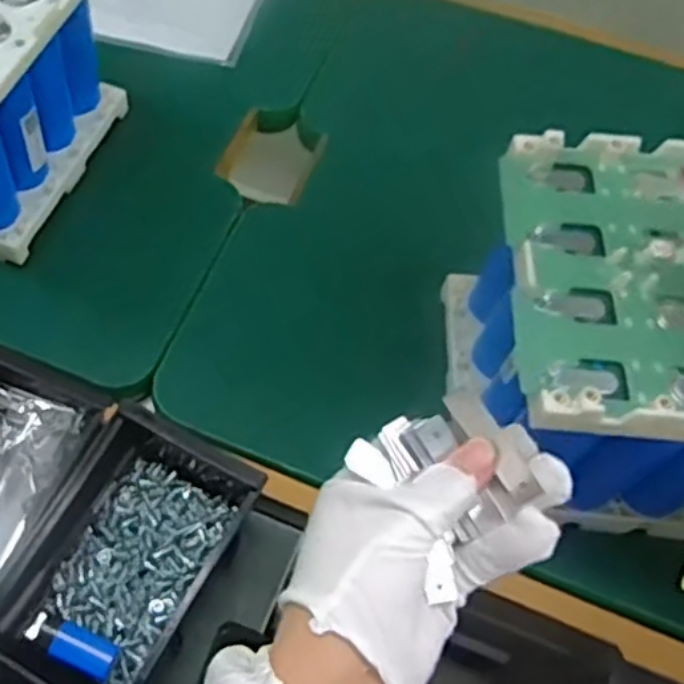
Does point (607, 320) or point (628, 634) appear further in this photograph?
point (628, 634)

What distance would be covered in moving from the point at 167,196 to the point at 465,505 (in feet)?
1.475

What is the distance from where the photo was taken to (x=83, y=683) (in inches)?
16.99

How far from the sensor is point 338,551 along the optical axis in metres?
0.326

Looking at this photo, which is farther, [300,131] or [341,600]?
[300,131]

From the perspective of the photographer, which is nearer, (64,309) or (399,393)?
(64,309)

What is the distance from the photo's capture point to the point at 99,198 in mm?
665

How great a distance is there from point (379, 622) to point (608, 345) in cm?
19.8

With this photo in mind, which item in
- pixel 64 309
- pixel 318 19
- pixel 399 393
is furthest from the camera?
pixel 399 393

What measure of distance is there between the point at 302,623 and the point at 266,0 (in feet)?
1.941

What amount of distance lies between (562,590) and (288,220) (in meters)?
0.415

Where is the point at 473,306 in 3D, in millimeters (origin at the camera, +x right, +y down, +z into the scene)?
(87, -23, 582)

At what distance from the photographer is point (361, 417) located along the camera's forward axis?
0.816m

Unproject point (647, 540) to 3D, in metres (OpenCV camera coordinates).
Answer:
(0.187, 0.126, 0.531)

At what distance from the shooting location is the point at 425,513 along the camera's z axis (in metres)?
0.327

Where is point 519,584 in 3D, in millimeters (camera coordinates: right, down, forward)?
(110, 155, 521)

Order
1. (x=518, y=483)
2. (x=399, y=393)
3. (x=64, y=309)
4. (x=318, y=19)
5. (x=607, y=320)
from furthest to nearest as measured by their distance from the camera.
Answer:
1. (x=399, y=393)
2. (x=318, y=19)
3. (x=64, y=309)
4. (x=607, y=320)
5. (x=518, y=483)

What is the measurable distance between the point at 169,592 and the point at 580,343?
27.0 cm

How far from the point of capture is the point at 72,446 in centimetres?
49.8

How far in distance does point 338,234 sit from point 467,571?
1.571 ft

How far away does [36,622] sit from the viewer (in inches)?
17.11

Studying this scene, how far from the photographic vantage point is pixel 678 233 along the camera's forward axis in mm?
475

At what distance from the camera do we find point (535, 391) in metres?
0.408
